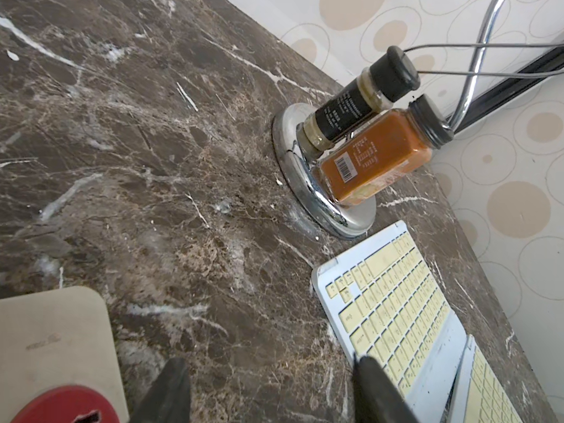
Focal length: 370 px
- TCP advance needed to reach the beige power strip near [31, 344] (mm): 20
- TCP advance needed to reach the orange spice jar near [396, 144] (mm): 211
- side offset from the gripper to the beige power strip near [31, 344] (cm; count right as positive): -8
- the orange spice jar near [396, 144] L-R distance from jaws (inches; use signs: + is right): 4
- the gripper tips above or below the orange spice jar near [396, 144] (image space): below
